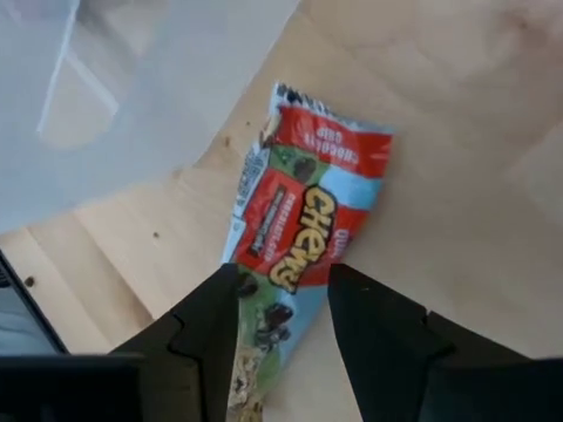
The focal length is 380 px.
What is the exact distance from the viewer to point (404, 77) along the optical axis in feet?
0.334

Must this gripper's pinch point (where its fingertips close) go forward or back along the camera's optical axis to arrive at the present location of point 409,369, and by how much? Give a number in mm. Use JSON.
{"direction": "back", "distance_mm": 43}

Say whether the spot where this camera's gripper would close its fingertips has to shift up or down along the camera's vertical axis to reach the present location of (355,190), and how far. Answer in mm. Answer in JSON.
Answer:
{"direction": "up", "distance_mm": 25}

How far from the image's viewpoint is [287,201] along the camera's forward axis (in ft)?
0.360

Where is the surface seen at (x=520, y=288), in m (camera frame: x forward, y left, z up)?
(0.100, -0.059, -0.020)

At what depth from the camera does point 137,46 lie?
0.473 ft

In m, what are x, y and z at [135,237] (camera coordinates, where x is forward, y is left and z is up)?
(0.173, 0.069, -0.012)

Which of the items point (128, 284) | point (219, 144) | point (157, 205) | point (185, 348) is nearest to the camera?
point (185, 348)

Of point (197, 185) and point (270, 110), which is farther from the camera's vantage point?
point (197, 185)

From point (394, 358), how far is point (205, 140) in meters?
0.098

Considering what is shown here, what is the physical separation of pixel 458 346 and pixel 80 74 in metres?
0.178

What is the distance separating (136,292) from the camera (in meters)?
0.183

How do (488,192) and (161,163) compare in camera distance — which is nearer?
(488,192)

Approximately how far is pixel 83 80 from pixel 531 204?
0.173 m

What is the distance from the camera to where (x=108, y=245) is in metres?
0.186

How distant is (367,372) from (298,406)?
0.076 metres

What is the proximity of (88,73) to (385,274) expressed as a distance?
14.8cm

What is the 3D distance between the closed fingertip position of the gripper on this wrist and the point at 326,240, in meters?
0.016

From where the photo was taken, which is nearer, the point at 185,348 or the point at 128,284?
the point at 185,348

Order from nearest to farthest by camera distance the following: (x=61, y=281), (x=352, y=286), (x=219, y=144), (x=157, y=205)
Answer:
(x=352, y=286) → (x=219, y=144) → (x=157, y=205) → (x=61, y=281)

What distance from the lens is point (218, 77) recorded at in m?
0.130

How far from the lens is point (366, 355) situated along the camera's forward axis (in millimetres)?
82

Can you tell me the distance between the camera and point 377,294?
0.279 ft

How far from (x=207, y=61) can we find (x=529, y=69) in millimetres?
93

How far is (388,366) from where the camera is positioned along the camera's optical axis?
74mm

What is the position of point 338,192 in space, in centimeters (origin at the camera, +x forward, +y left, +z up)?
(10.5, -1.5, 0.5)

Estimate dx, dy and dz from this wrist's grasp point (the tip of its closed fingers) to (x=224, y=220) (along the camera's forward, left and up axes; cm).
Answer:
(3.3, 2.3, 1.6)
